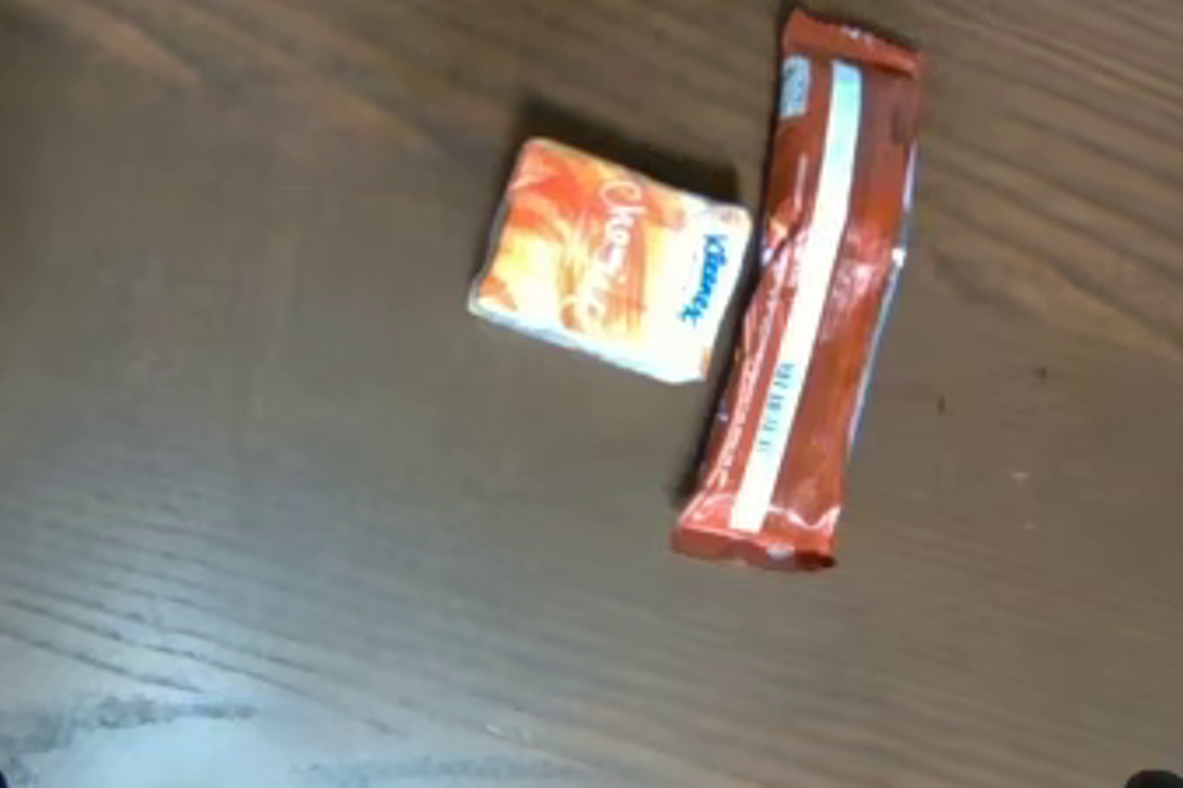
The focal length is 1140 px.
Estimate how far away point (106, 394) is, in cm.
34.5
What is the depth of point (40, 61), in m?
0.337
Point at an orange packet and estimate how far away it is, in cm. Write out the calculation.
Location: (764, 506)
Endpoints: (753, 561), (867, 34)
Apparent size = √((867 - 753)² + (561 - 34)²) = 539 px
Actual size ≈ 17.1 cm
Distance from the camera = focal length · actual size / apparent size = 1140 · 17.1 / 539 = 36.2 cm
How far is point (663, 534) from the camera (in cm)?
37.2
